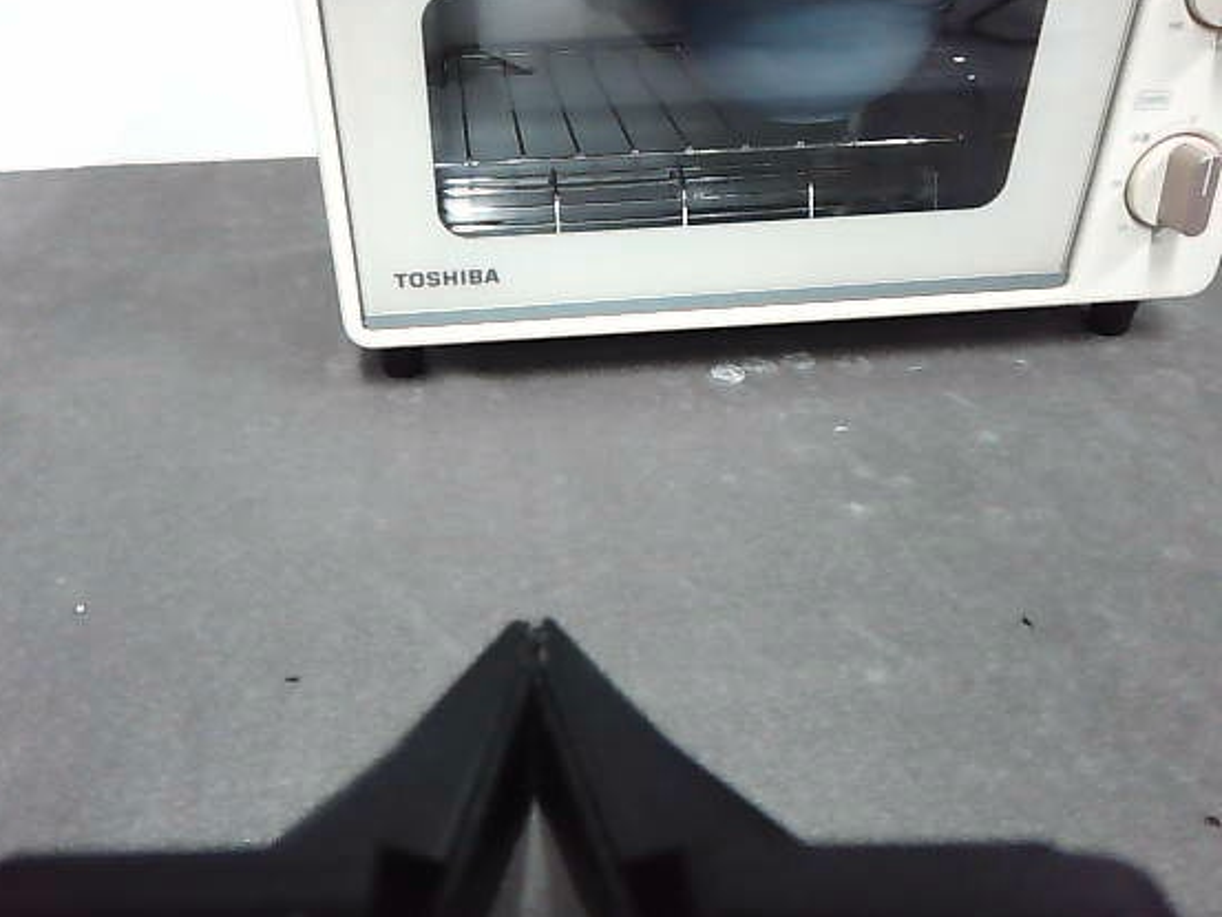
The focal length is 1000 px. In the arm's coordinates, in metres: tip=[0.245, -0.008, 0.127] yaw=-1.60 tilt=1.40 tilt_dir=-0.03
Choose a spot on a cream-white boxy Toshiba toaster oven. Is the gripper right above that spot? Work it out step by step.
Cream-white boxy Toshiba toaster oven: at (736, 283)
Where the gripper would land: below the image
Error right in the image ≈ 0.081 m
Error up in the image ≈ 0.296 m
Image right, in the arm's axes = (cos(yaw), sin(yaw)) = (cos(-1.60), sin(-1.60)) = (-0.029, -1.000)
Image up, in the arm's axes = (-sin(yaw), cos(yaw)) = (1.000, -0.029)
Move = error right × image right + error up × image up = 0.081 × (-0.029, -1.000) + 0.296 × (1.000, -0.029) = (0.294, -0.090) m
New position = tip + move = (0.245, -0.008) + (0.294, -0.090) = (0.539, -0.098) m
Length of the move = √(0.294² + (-0.090)²) = 0.307 m
Lined up (within 0.02 m)? 0.307 ≥ 0.02, so no
